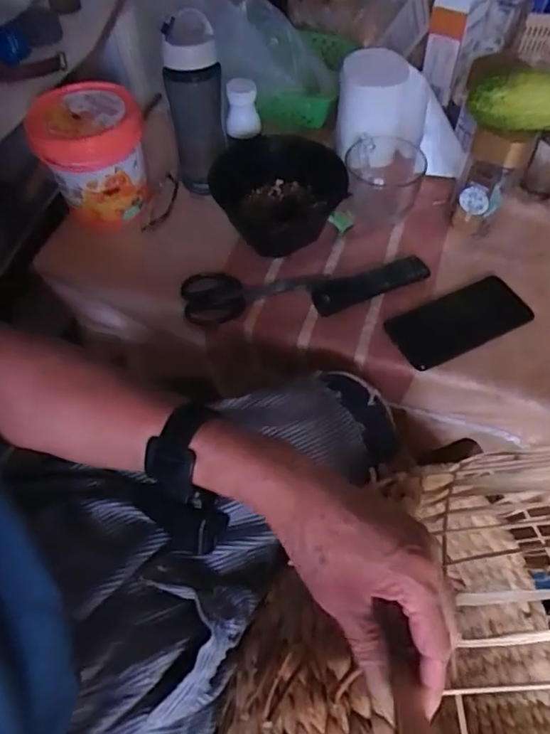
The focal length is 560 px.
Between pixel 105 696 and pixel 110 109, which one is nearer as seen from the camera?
pixel 105 696

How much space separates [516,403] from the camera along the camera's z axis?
606 mm

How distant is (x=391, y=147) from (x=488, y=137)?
16.6 cm

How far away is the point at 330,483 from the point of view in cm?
34.6

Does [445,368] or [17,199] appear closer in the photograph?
[445,368]

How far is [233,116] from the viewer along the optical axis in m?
0.733

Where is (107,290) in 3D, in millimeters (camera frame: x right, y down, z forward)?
(-206, -94, 687)

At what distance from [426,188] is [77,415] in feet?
1.868

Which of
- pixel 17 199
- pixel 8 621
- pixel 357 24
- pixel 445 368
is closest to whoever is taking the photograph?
pixel 8 621

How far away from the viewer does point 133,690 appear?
15.47 inches

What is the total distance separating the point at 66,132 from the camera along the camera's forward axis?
2.114ft

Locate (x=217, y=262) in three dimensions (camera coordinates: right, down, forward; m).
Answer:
(-0.072, -0.129, 0.692)

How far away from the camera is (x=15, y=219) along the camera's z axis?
796 mm

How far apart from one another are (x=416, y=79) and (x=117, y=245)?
43.8 centimetres

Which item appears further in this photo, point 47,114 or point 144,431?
point 47,114

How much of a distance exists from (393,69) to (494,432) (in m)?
0.479

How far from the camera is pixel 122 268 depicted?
688 millimetres

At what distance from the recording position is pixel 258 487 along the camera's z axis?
34.4 centimetres

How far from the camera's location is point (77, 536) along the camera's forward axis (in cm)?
46.1

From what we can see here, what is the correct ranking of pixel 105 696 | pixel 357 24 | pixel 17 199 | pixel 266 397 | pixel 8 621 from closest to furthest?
pixel 8 621
pixel 105 696
pixel 266 397
pixel 17 199
pixel 357 24

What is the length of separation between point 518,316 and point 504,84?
9.58 inches

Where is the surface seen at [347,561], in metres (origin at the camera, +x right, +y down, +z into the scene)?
(0.043, 0.114, 0.326)

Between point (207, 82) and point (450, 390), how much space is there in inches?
17.96
